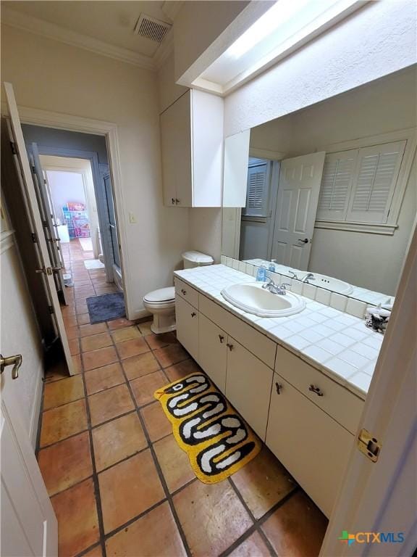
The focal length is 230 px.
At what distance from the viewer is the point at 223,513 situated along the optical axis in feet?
3.53

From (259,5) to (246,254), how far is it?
1.42 metres

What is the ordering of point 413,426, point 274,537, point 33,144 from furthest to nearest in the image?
1. point 33,144
2. point 274,537
3. point 413,426

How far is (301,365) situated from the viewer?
0.98m

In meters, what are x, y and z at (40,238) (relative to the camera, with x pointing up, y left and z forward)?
(0.28, 1.16, 1.55)

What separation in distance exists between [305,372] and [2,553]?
102 cm

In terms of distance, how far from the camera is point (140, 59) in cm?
204

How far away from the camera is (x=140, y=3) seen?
1.47 m

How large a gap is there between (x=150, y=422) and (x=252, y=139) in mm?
2182

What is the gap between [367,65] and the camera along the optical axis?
101cm

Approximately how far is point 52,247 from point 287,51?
10.7 ft

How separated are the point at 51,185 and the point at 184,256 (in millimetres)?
7798

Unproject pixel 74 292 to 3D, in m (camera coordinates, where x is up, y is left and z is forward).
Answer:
(-0.23, 2.20, 3.69)

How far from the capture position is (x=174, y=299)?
7.75ft

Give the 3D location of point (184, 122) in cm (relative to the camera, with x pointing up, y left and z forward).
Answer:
(130, 20, 189)

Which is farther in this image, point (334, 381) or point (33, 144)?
point (33, 144)

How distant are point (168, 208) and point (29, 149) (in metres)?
2.01

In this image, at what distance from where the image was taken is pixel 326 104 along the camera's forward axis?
1237 mm

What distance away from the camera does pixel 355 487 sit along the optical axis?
1.80 feet

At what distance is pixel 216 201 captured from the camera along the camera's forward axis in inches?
82.8

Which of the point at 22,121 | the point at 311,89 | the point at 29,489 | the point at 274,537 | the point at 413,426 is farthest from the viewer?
the point at 22,121

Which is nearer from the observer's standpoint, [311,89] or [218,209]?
[311,89]

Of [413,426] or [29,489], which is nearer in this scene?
[413,426]
